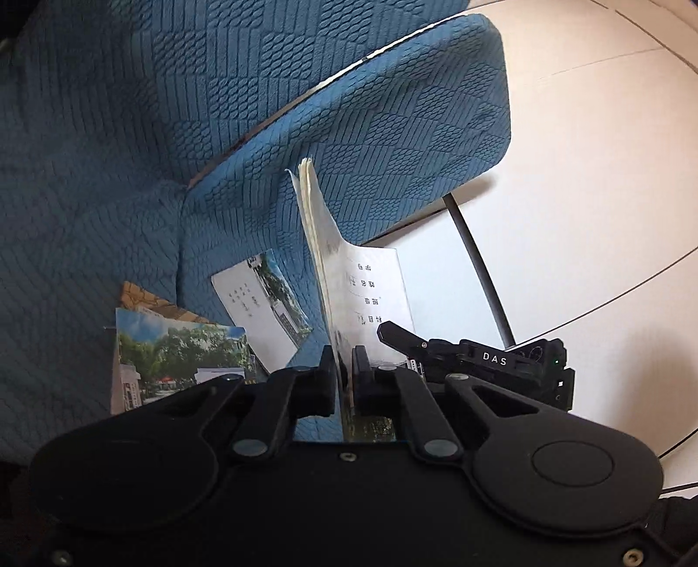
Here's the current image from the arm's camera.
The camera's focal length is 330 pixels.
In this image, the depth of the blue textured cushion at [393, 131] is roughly 17.9 inches.
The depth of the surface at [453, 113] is 17.7 inches.
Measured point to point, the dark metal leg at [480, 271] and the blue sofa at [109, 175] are 27.5 inches apart.
